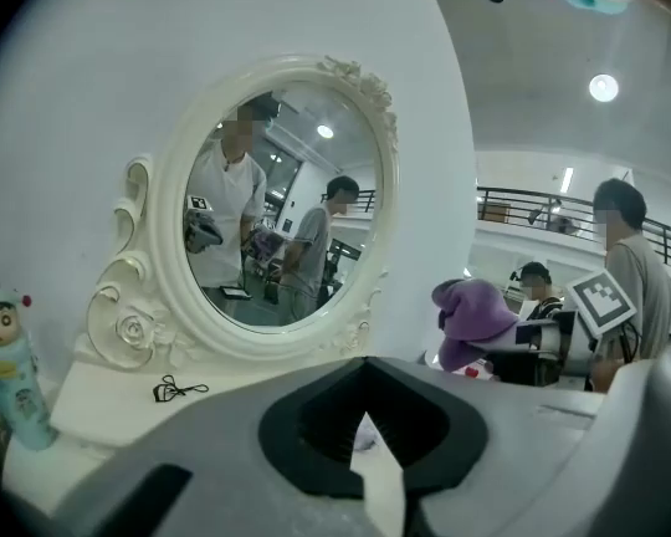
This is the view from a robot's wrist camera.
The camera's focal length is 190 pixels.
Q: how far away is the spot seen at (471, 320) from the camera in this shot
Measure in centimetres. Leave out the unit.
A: 17.6
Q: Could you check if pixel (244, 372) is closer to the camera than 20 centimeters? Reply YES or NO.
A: NO
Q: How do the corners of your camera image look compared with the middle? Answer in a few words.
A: Darker, with black vignetting
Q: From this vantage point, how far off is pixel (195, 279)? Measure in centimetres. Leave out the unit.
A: 29.7
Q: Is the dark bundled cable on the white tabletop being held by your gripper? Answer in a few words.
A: No, it's lying loose
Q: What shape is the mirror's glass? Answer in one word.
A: Oval
